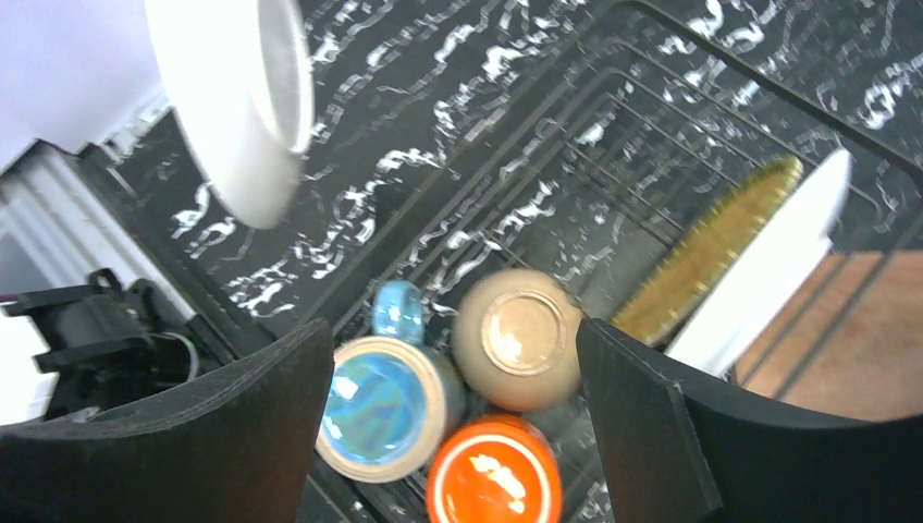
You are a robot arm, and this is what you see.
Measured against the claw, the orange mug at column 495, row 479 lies right.
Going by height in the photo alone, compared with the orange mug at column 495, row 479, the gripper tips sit higher.
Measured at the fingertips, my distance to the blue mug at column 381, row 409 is 5.9 in.
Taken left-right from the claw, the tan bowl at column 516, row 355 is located 1.6 in to the right.
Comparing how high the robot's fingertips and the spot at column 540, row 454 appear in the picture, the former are higher.
